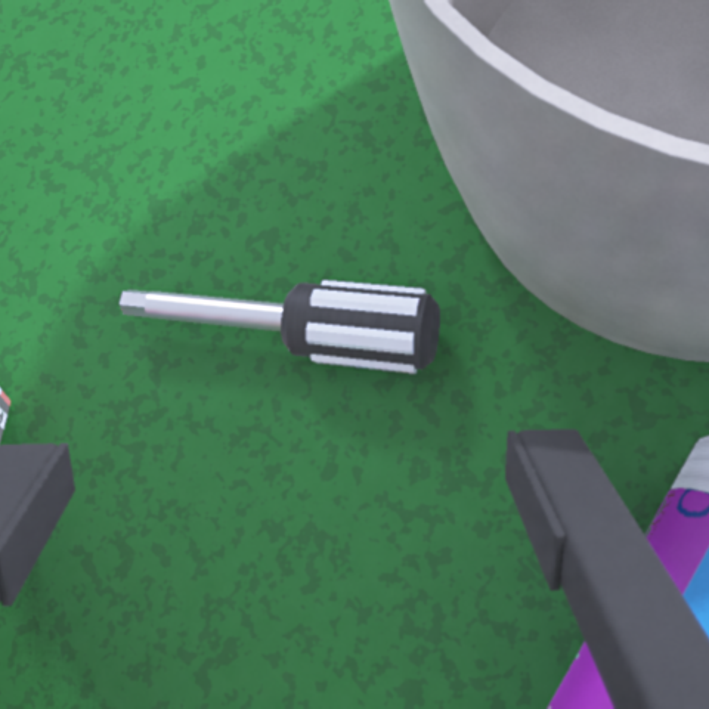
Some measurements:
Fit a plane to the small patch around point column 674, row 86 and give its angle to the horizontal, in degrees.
0
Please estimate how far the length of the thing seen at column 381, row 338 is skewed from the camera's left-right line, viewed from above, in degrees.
10
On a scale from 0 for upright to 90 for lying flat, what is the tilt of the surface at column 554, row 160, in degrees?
1
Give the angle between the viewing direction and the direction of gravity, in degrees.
20
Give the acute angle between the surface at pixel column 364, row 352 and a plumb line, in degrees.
21
